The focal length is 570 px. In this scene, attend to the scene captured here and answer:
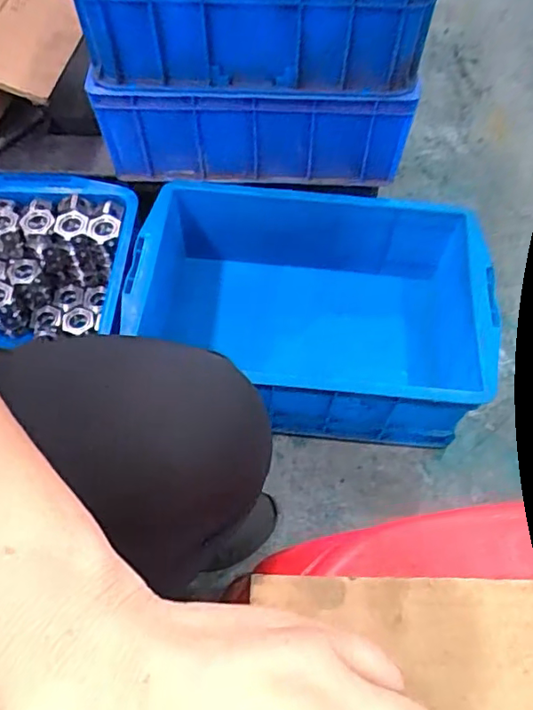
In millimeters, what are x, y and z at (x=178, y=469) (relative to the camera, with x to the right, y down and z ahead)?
(-48, 63, 313)

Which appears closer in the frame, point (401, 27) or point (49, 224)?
point (401, 27)

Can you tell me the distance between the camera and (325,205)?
31.18 inches

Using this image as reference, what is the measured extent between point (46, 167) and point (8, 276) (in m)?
0.17

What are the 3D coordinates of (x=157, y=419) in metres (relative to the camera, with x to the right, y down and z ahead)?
(-0.059, 0.035, 0.310)

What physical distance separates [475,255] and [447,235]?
0.06m

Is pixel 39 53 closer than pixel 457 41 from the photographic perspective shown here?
Yes

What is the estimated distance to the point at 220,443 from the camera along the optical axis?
1.037ft

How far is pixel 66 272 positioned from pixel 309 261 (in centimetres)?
37.1

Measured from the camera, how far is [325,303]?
891 mm

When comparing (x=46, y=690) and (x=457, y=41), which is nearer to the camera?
(x=46, y=690)

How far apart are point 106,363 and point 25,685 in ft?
0.59

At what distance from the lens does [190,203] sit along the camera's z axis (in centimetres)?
80.4

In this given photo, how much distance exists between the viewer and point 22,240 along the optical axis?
0.80 m

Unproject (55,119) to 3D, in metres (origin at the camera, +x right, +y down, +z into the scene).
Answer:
(-0.319, -0.356, 0.858)

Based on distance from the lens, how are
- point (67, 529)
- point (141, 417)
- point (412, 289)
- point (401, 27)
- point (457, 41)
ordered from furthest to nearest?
1. point (457, 41)
2. point (412, 289)
3. point (401, 27)
4. point (141, 417)
5. point (67, 529)

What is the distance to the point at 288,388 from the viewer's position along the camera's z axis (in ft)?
2.16

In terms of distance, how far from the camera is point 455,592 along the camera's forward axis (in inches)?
8.37

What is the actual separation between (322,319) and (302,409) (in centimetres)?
21.0

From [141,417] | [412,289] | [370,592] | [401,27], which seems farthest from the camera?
[412,289]

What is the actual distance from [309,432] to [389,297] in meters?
0.26

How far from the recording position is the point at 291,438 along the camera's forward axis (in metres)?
0.78

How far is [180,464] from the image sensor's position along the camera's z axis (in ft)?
1.03
